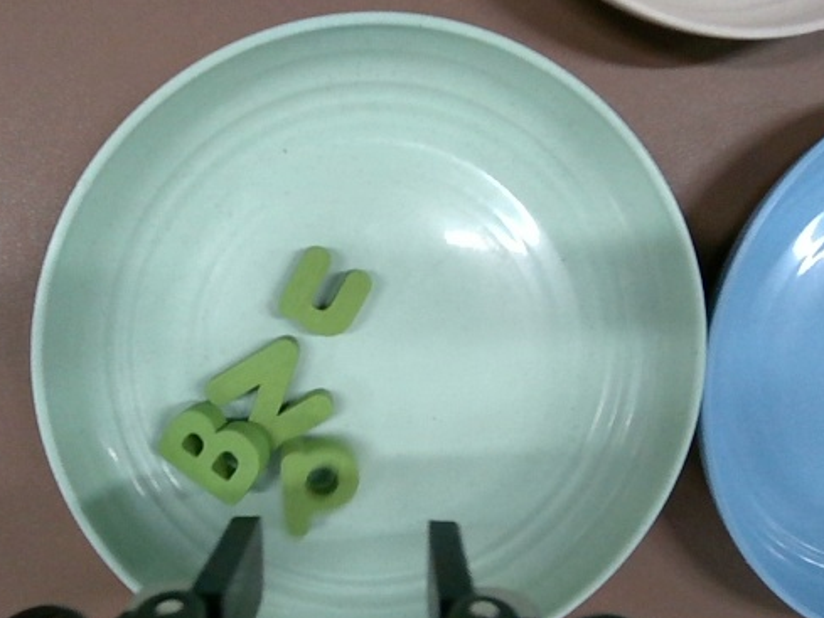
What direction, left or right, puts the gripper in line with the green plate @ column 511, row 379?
Right

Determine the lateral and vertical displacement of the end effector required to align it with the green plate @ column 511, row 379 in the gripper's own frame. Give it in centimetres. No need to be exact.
5 cm to the right, 4 cm up

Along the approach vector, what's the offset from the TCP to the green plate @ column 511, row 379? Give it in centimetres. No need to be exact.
6 cm

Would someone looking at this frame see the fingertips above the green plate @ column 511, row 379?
No

